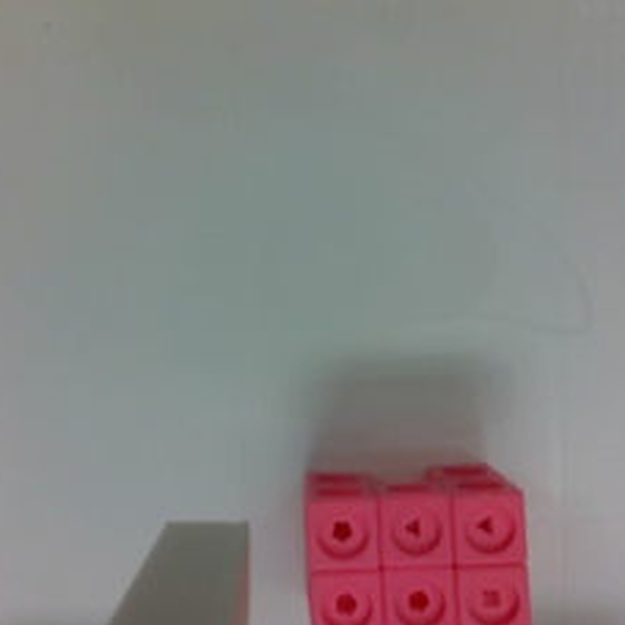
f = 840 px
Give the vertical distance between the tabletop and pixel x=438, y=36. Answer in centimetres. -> 0.0
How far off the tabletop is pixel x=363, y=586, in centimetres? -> 3.8
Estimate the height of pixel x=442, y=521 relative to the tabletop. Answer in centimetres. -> 3.7
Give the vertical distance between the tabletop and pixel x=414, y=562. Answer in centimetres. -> 3.9
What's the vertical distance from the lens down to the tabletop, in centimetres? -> 26.2
